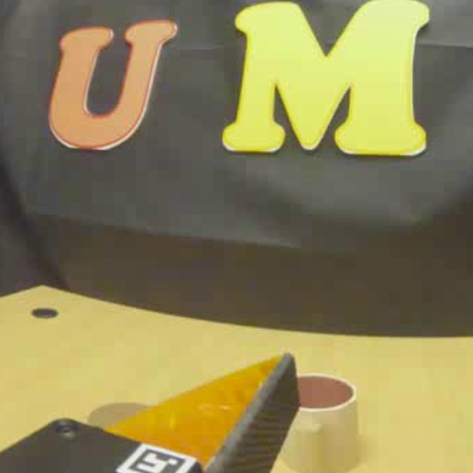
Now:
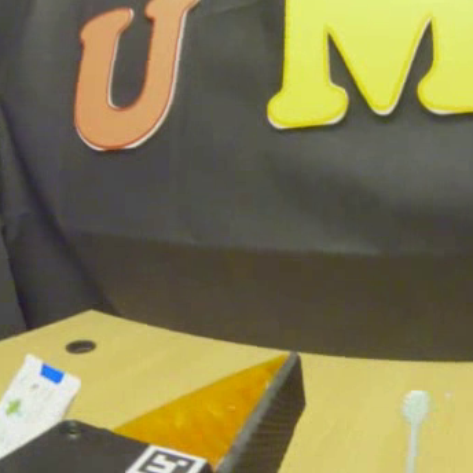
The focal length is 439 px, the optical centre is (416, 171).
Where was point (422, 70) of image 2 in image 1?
[340, 121]
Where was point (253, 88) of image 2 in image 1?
[212, 116]
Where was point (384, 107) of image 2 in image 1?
[310, 145]
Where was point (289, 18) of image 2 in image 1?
[247, 68]
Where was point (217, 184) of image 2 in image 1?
[174, 188]
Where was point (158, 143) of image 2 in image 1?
[127, 149]
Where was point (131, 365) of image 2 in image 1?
[87, 329]
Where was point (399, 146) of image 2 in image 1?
[318, 172]
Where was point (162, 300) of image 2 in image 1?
[113, 277]
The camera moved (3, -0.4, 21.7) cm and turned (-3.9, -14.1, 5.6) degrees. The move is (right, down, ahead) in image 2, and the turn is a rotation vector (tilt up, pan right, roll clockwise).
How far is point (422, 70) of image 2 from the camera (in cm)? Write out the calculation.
In image 1: (340, 121)
Lens distortion: too large to triangulate
Depth ≈ 51.0 cm
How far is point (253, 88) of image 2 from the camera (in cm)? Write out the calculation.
In image 1: (212, 116)
Lens distortion: too large to triangulate
Depth ≈ 56.1 cm
